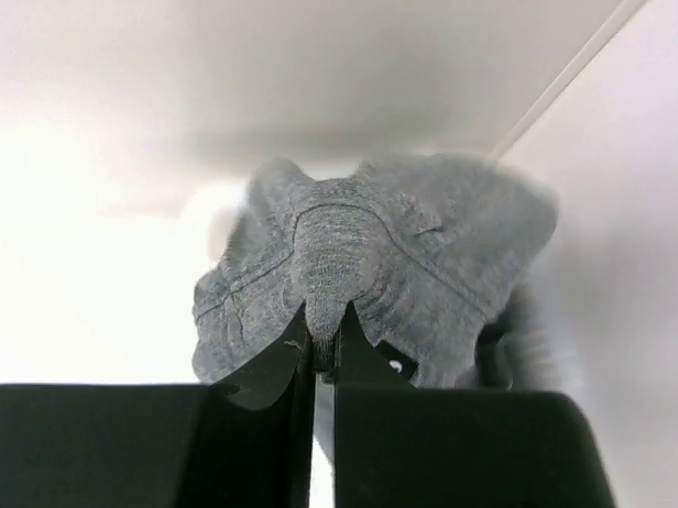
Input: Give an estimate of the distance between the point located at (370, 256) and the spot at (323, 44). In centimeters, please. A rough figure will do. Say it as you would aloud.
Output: Thirteen centimetres.
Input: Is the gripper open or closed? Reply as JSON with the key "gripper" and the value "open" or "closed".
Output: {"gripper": "closed"}
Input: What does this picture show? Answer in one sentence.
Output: A black gripper is holding a bunched-up grey piece of fabric with visible seams against a pale background.
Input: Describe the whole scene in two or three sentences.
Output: Dark gripper fingers come in from the bottom of the view and pinch a crumpled grey garment with stitched seams. The surroundings are white and pale grey, very bright on the left, with a thin diagonal line at the upper right. Parts of the image are blurred, and a dark, blurry shape is partly visible behind the fabric on the right.
